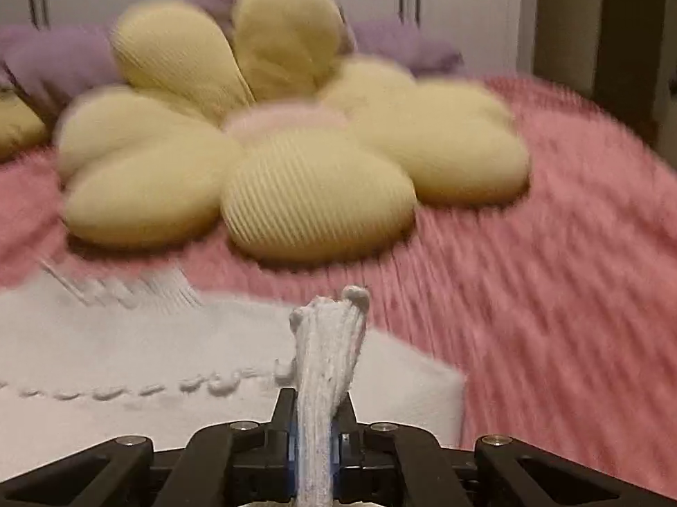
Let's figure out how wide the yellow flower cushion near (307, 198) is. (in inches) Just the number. 5.9
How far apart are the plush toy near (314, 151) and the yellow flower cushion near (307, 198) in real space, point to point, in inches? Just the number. 2.2
